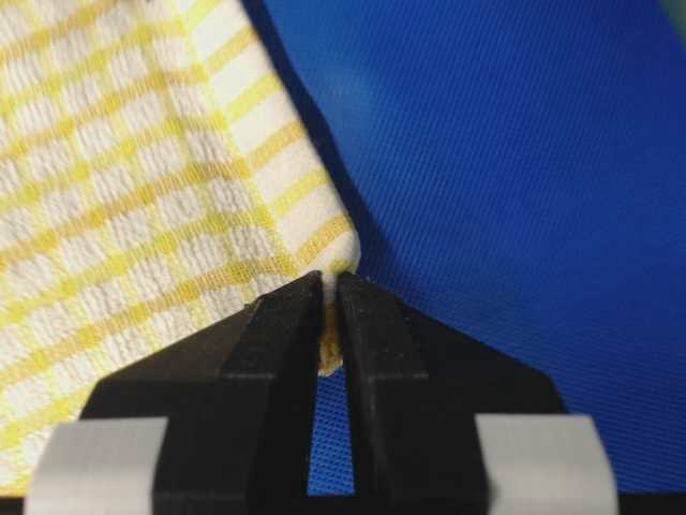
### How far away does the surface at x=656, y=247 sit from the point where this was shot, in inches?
Close to 7.5 in.

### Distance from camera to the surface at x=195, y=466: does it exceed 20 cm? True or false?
False.

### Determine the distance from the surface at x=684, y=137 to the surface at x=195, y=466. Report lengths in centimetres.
~17.6 cm

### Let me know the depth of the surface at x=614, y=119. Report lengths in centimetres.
Approximately 19.5 cm.

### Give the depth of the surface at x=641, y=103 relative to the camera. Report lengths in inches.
7.7 in.

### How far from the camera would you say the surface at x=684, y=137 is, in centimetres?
Around 19.5 cm.

